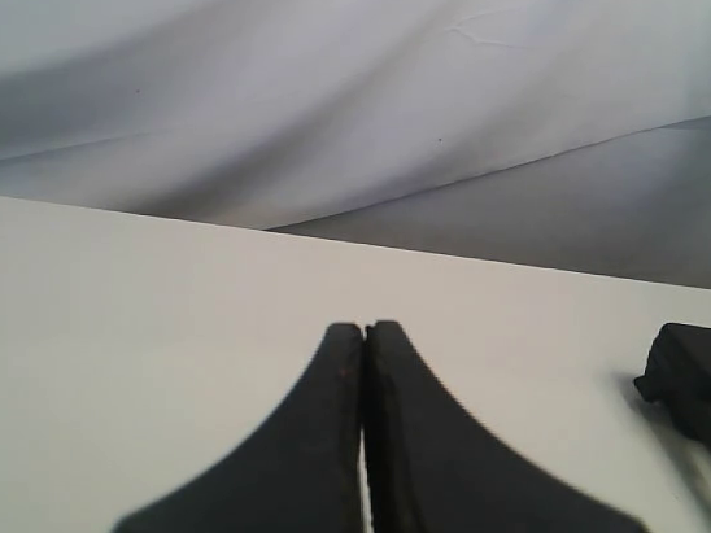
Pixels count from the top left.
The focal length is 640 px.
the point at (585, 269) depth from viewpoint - 1050 mm
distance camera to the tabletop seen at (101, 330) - 504 mm
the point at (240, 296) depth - 578 mm
